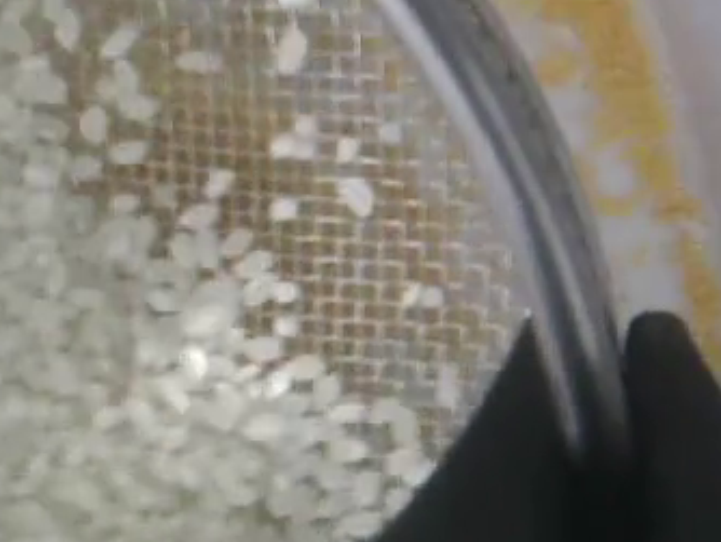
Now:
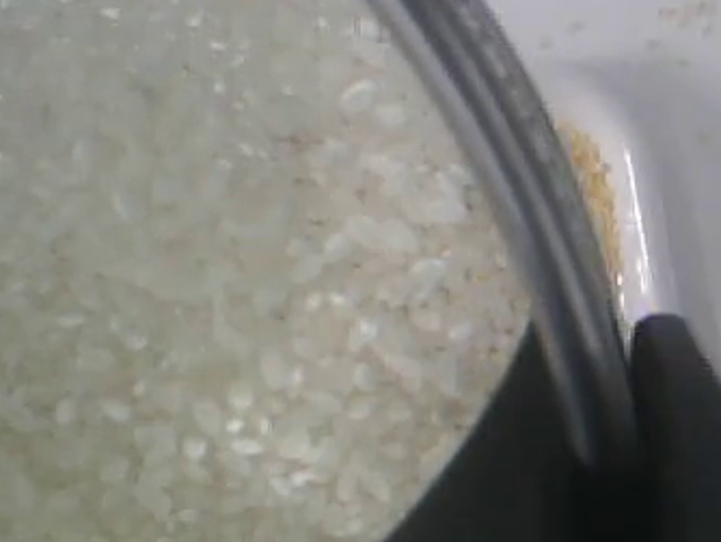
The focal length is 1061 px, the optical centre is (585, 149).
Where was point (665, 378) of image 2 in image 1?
on the gripper
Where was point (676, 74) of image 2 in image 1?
out of view
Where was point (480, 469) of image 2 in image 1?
on the gripper
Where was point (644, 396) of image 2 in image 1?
on the gripper
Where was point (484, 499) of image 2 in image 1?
on the gripper
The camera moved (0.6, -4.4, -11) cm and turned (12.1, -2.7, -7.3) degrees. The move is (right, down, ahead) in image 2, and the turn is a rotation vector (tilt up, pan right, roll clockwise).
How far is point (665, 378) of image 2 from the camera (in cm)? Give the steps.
Match in image 1: it moves with the camera, so can't triangulate
Depth by eye ≈ 10.6 cm
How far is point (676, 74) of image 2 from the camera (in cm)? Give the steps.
Match in image 1: out of view, so can't triangulate
Depth by eye ≈ 27.6 cm
